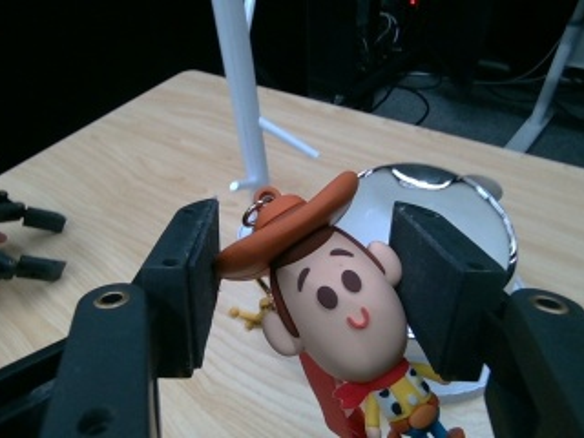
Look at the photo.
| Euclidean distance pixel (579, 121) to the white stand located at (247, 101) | 173.9 centimeters |
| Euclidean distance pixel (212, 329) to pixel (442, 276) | 28.1 centimeters |
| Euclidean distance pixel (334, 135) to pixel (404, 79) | 157.7 centimeters |
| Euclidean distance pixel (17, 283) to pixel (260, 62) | 135.3 centimeters |
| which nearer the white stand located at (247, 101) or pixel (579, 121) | the white stand located at (247, 101) |
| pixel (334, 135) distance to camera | 51.8 centimeters |
